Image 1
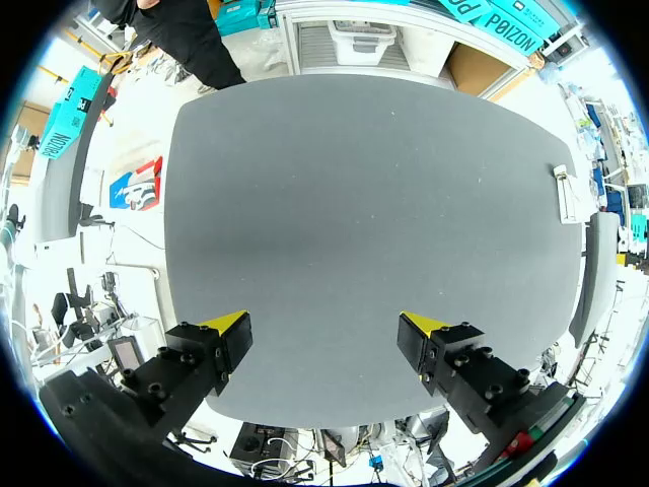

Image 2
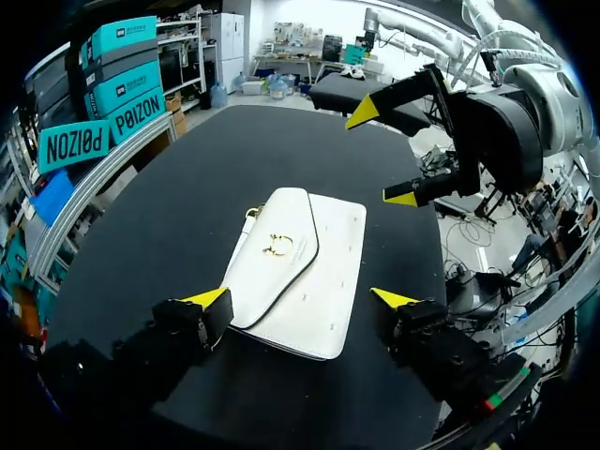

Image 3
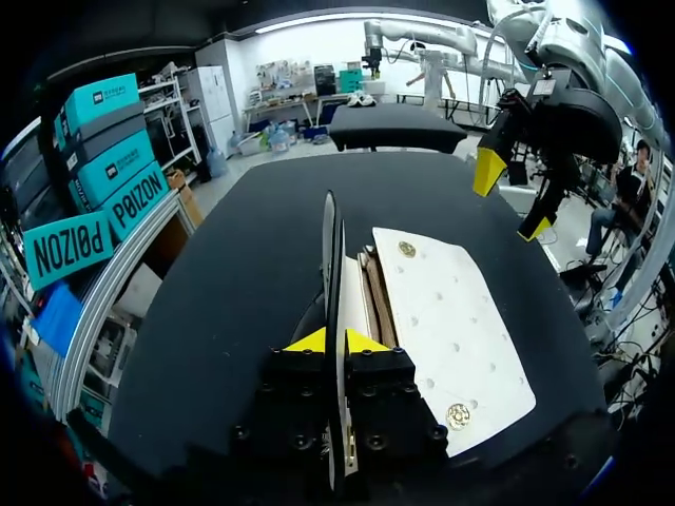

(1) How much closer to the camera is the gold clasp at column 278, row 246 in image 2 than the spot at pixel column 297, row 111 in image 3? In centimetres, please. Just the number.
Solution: 357.7
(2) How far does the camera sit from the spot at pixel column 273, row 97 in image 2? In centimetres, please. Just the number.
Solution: 319.5
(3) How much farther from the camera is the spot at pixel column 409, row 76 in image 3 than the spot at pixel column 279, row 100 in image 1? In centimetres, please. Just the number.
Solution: 298.7
